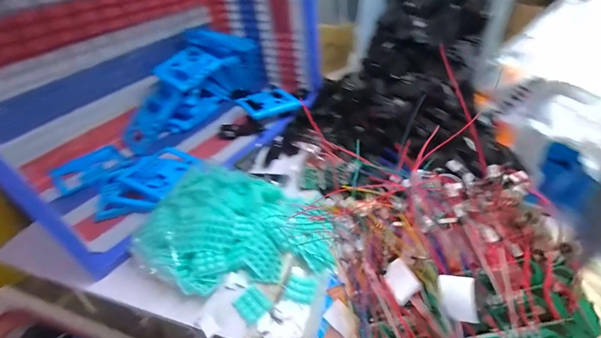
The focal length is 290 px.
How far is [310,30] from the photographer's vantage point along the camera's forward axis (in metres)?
0.913

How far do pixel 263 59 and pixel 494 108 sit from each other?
0.761 metres

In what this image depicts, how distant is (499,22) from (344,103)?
0.456m

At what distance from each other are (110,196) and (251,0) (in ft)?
2.399

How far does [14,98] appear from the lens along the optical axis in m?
0.706

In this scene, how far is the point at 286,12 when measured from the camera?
92.2 centimetres

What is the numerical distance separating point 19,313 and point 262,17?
1161 millimetres

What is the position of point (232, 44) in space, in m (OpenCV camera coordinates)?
(-0.239, -0.442, 1.022)

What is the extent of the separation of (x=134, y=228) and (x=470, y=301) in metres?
0.599

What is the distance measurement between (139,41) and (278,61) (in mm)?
434

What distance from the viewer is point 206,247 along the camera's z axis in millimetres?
526

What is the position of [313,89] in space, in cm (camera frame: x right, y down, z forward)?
(4.5, -27.4, 99.9)

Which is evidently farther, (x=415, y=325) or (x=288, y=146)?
(x=288, y=146)

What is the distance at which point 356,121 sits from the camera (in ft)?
2.737

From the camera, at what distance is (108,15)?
78.0 cm

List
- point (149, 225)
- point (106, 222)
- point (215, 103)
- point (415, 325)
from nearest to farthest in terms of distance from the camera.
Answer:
point (415, 325) < point (149, 225) < point (106, 222) < point (215, 103)

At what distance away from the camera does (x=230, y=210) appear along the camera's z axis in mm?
572

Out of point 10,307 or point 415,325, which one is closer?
point 415,325

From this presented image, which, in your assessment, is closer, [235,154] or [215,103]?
[235,154]

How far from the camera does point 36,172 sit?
791 mm

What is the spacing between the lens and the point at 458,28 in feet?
2.882

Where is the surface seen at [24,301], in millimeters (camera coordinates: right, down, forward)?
(-784, 376, 819)

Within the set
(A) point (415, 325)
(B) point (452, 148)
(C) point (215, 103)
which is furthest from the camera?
(C) point (215, 103)
